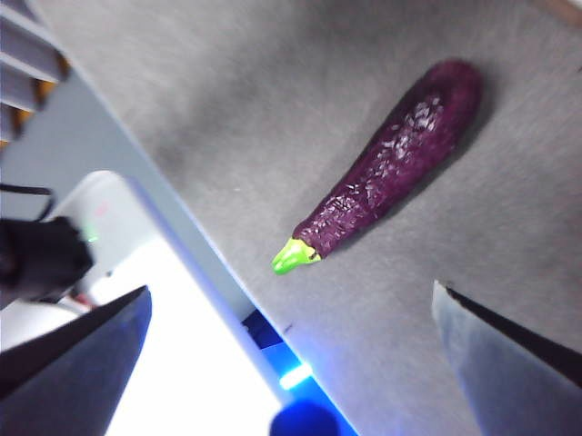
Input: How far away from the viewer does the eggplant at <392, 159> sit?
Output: 24.3 centimetres
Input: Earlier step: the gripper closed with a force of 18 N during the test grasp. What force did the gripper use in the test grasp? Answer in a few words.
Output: 18 N
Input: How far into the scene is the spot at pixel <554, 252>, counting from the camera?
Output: 24.0 centimetres
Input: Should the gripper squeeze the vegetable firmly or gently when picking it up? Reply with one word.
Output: Gently
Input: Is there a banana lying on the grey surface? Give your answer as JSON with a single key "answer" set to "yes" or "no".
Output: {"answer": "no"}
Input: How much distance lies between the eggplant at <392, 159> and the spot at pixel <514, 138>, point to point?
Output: 7.9 centimetres
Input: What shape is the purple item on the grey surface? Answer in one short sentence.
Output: It is long and rounded, narrowing toward its green end.
